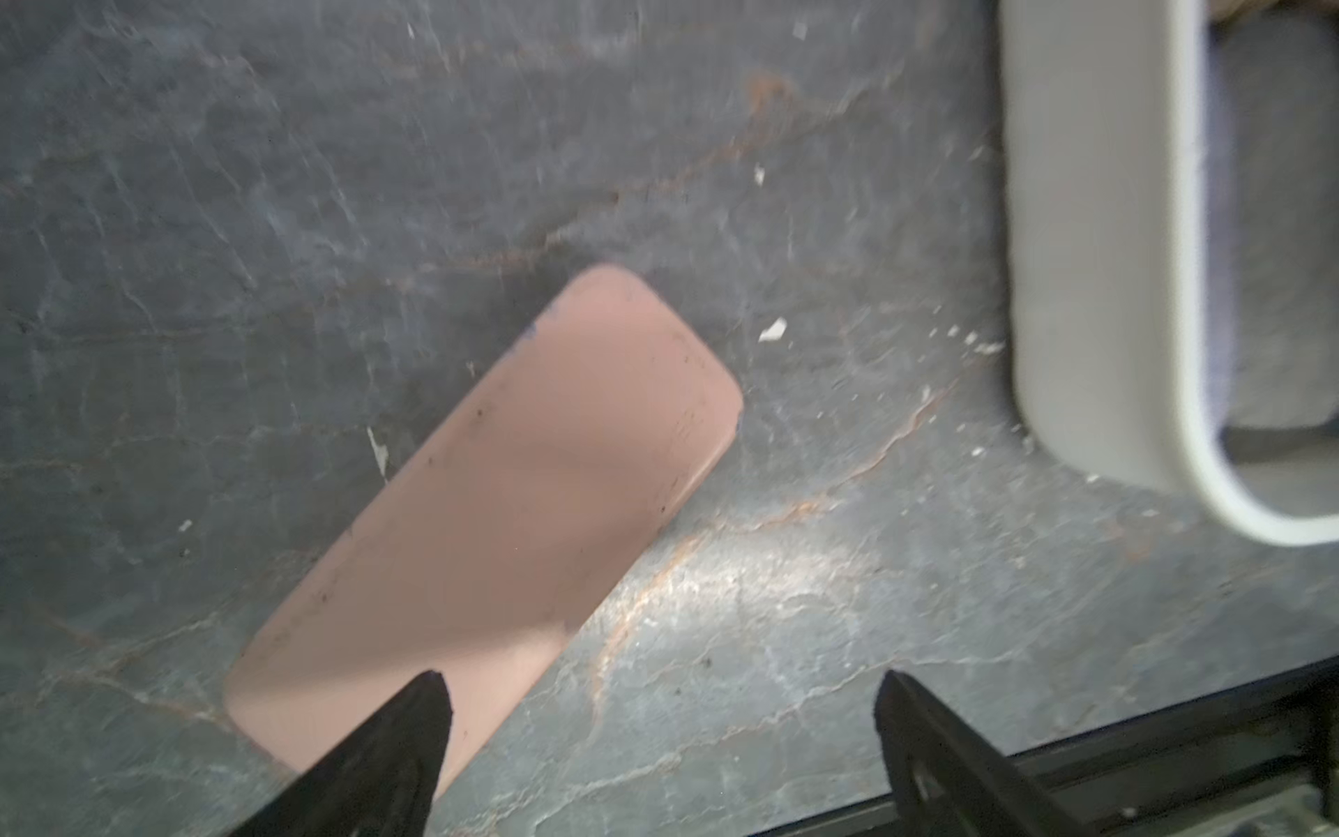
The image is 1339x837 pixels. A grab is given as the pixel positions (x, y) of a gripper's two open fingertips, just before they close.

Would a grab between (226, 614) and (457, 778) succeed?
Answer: No

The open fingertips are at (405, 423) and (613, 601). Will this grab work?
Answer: Yes

